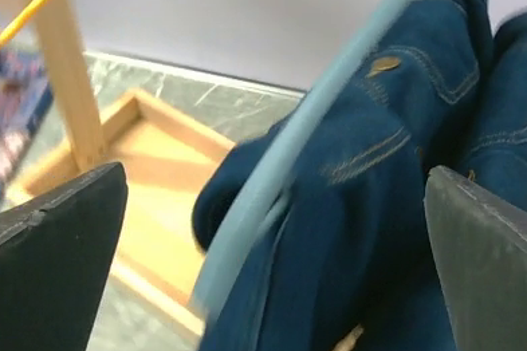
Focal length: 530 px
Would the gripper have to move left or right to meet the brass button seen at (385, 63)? Right.
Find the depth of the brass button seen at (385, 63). About 33 cm.
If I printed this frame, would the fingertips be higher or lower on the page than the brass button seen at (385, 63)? Lower.
